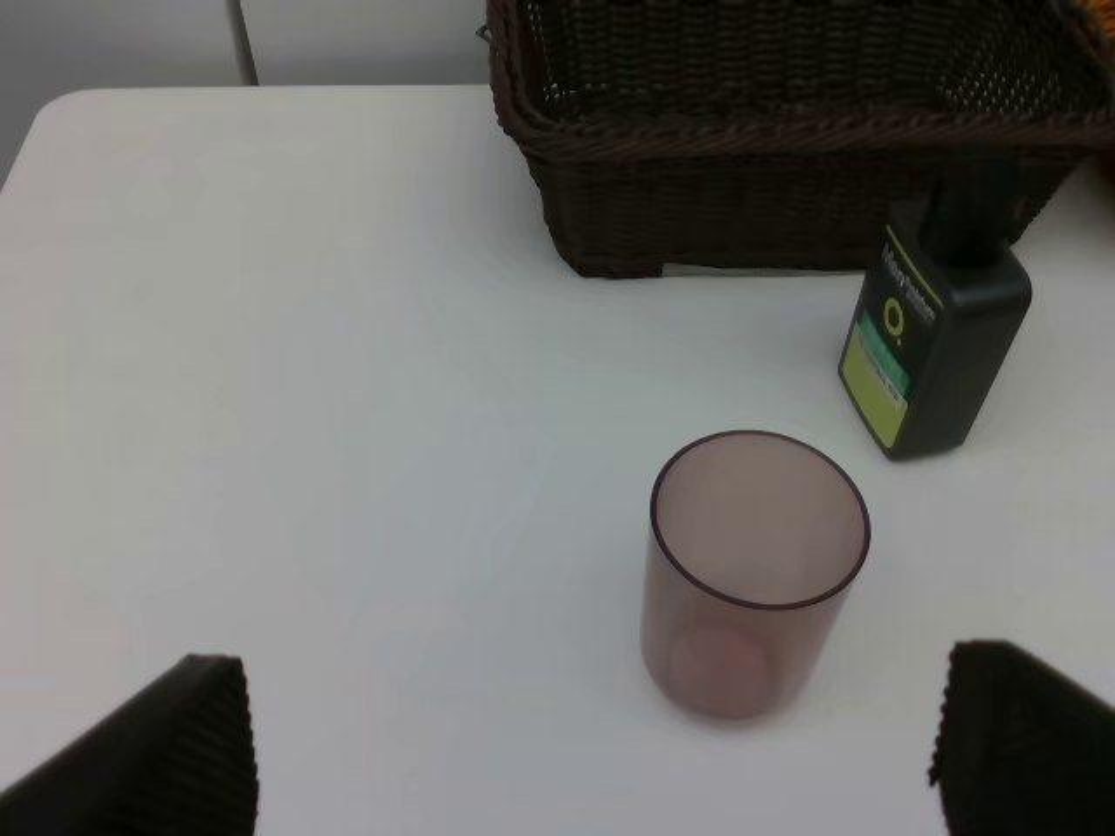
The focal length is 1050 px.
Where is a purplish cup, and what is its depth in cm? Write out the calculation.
Position in the image: (758, 575)
Opposite edges: (744, 720), (767, 432)
Size in pixels = √((767 − 744)² + (720 − 432)²) = 289 px
Physical size ≈ 10.2 cm
Depth = focal length × physical size / size in pixels = 1050 × 10.2 / 289 = 37.1 cm
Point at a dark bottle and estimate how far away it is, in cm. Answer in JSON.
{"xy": [938, 349], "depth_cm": 40.5}
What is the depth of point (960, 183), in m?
0.38
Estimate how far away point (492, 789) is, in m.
0.36
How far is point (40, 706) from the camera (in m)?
0.38
